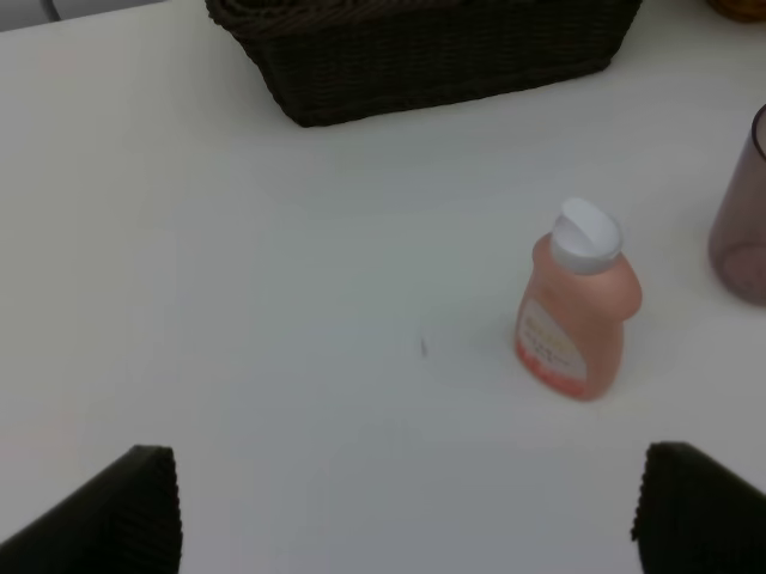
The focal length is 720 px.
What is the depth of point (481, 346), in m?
0.392
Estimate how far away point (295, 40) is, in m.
0.419
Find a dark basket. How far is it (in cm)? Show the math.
Pixel: (420, 61)
Edge pixels: (254, 63), (609, 63)
Span in the image = 609 - 254 = 355 px
Real span ≈ 24.4 cm
Depth = focal length · real span / span in the image = 720 · 24.4 / 355 = 49.5 cm
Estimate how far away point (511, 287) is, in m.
0.413
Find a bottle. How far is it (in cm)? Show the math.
Pixel: (573, 311)
Edge pixels: (529, 282), (630, 316)
Span in the image = √((630 - 529)² + (316 - 282)²) = 107 px
Real span ≈ 4.7 cm
Depth = focal length · real span / span in the image = 720 · 4.7 / 107 = 31.6 cm
